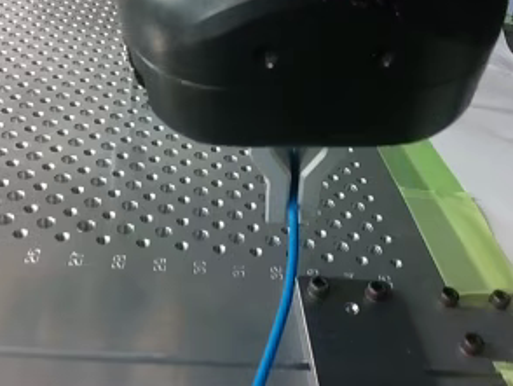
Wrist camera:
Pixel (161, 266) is 0.0 in above the table.
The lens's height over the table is 7.4 in.
